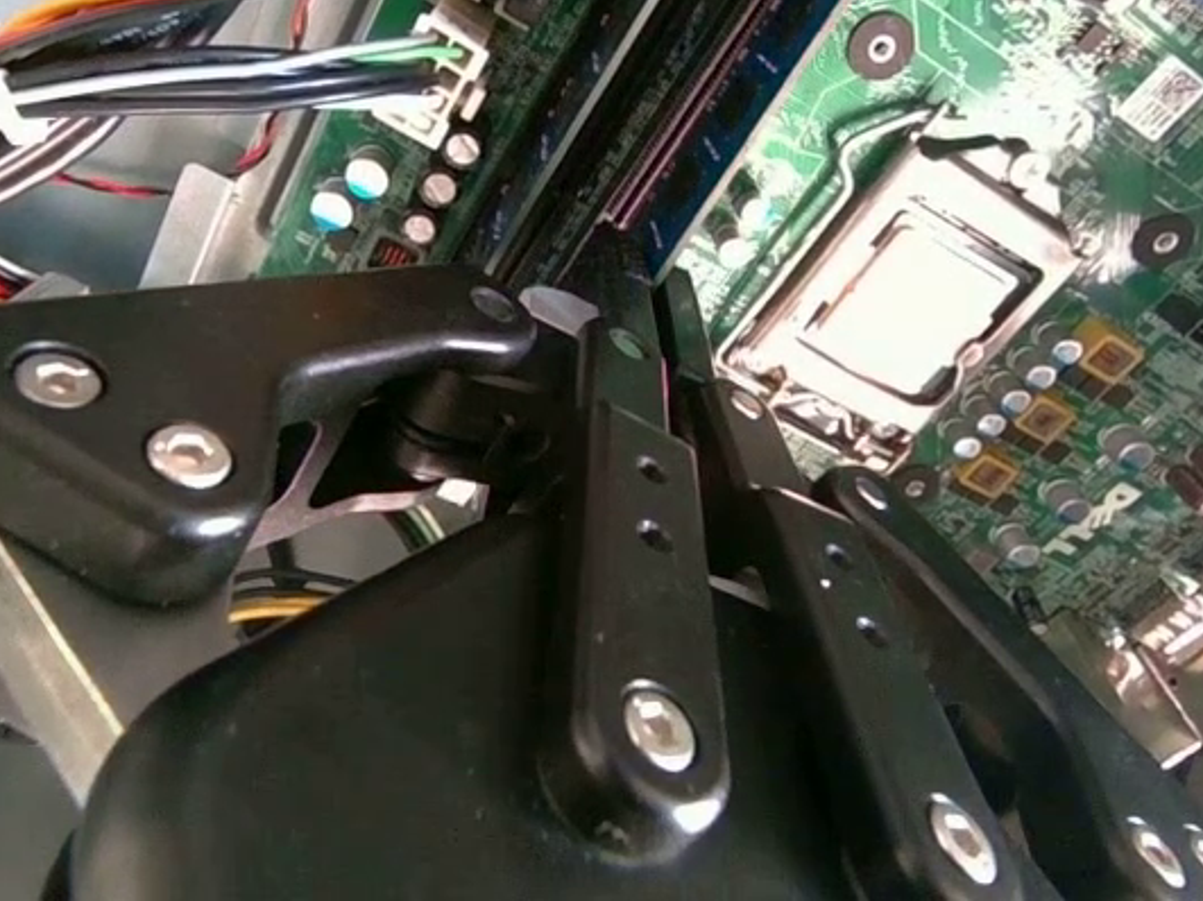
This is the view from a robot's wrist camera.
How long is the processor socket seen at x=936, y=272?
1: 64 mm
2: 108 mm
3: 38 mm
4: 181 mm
1
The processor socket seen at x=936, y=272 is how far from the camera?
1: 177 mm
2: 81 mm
1
